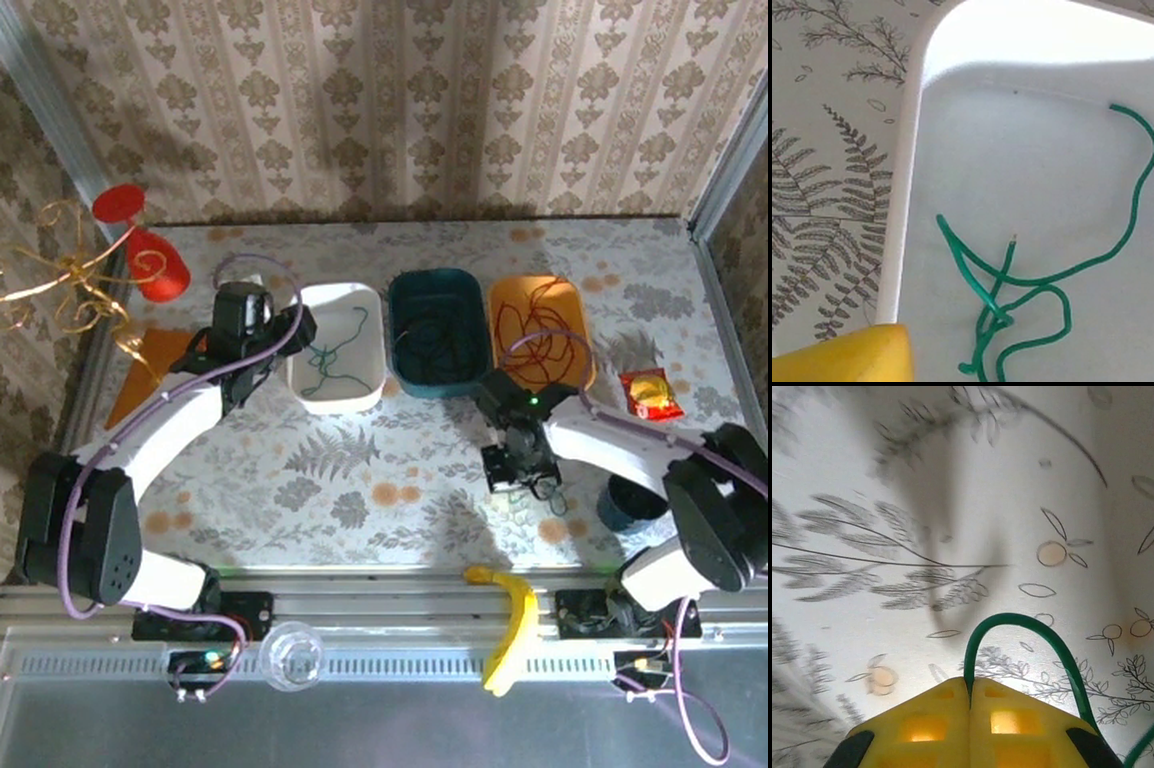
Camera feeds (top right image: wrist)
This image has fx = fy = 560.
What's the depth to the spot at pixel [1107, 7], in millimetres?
231 mm
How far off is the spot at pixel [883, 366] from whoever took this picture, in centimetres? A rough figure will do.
9 cm
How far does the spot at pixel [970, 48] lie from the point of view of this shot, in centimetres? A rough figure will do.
25 cm
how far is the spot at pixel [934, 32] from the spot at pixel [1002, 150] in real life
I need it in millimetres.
82 mm
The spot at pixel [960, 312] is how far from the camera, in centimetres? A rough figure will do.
24 cm
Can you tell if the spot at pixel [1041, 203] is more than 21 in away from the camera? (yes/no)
no
